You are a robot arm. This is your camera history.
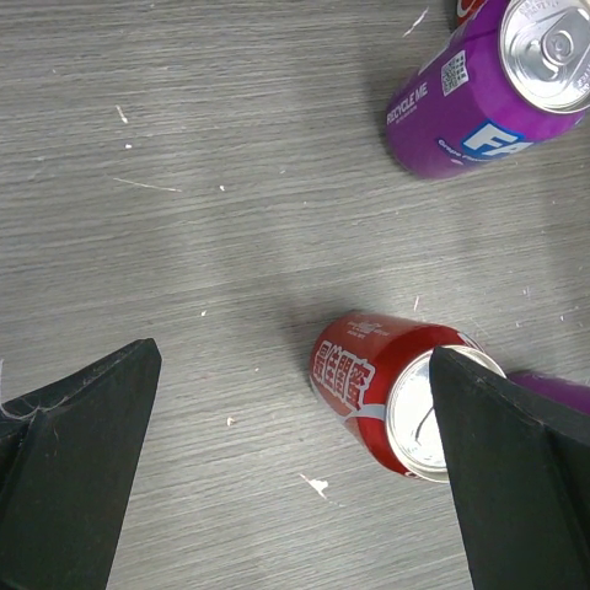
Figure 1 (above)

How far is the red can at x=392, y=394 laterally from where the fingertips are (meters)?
About 0.037m to the right.

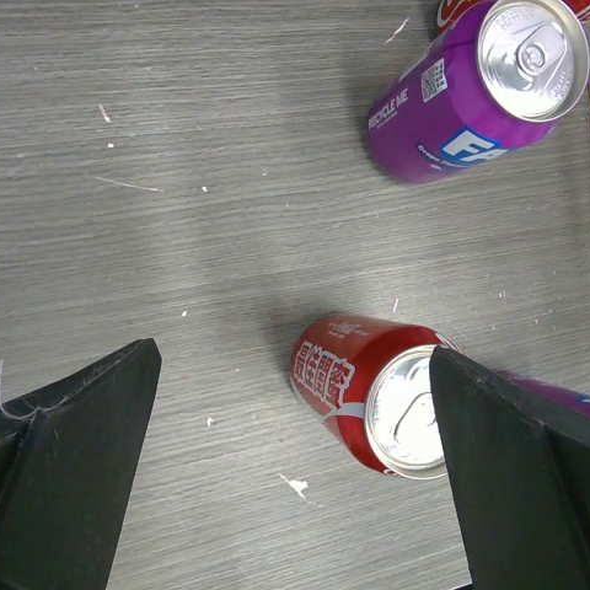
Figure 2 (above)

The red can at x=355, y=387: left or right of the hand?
Going by the photo, right.

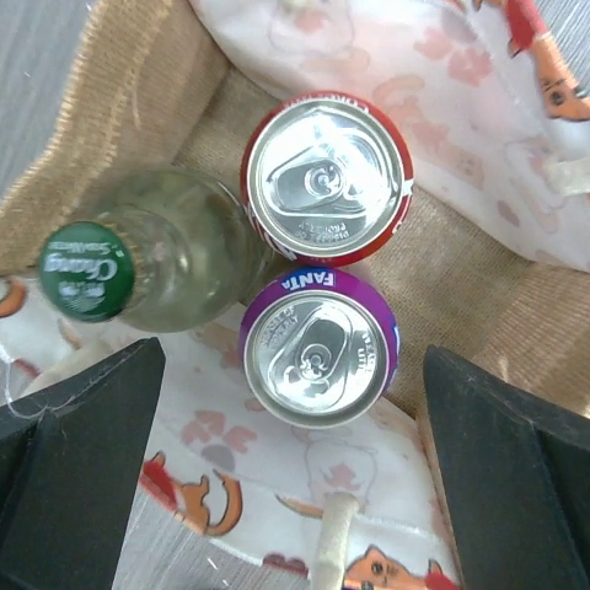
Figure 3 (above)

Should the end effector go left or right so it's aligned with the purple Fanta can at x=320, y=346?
Going by the photo, right.

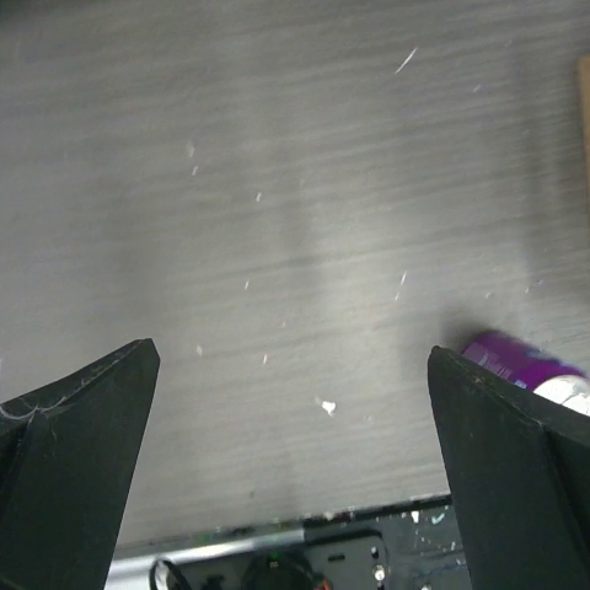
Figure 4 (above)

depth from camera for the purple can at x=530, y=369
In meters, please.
It's roughly 0.314m from the lens.

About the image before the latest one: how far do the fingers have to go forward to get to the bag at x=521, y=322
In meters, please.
It's 0.046m.

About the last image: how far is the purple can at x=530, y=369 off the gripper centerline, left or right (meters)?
Close to 0.154m to the right.

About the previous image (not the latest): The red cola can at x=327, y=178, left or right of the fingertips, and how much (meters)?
Probably 0.012m to the right.

